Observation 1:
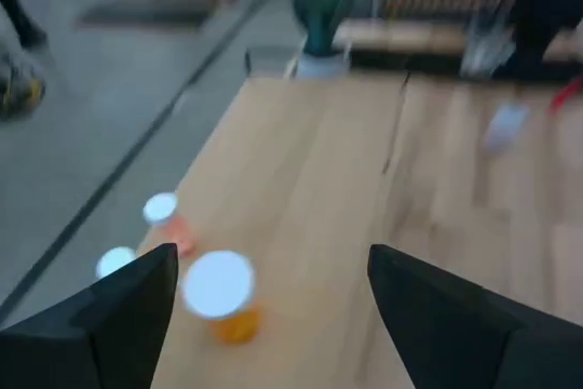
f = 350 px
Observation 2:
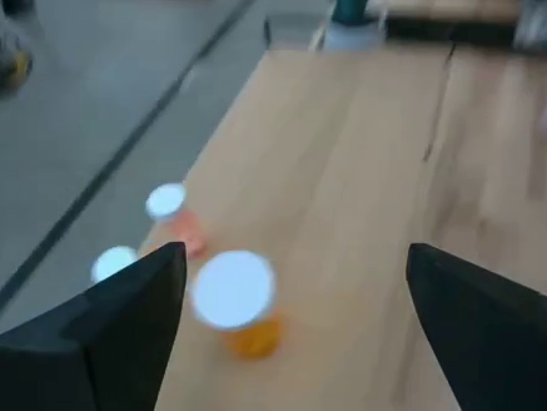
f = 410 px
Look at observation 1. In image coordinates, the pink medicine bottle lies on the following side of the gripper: left.
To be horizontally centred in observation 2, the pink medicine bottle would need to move right.
